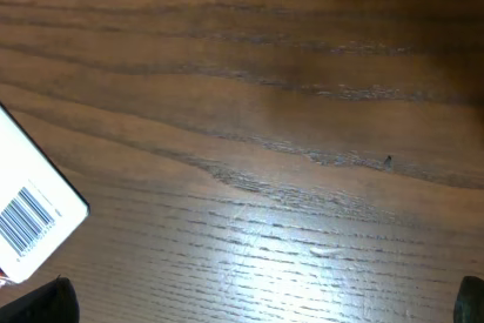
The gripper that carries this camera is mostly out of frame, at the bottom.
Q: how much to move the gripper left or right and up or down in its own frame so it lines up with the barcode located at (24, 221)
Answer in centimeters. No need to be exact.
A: Left by 12 centimeters, down by 4 centimeters
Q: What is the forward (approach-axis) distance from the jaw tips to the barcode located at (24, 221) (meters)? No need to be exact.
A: 0.10 meters
